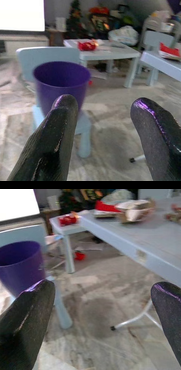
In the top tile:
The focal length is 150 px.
how far between the bin at pixel 60,81 and the spot at 131,167
Report lengths in centimeters.
Close to 72.3 cm.
Less than 60 cm from the camera: is that where the bin at pixel 60,81 is? True or false?
False
Measure the straight-line distance from the spot at 81,174 to the spot at 11,143. Report lengths in centimeters.
They're about 51.1 cm apart.
I'd like the distance from the camera to the spot at 6,122. Report lengths in centimeters.
Around 119.5 cm.
Guess how far the spot at 81,174 is from the lens. Report lengths in centimeters.
I'd say 92.0 cm.
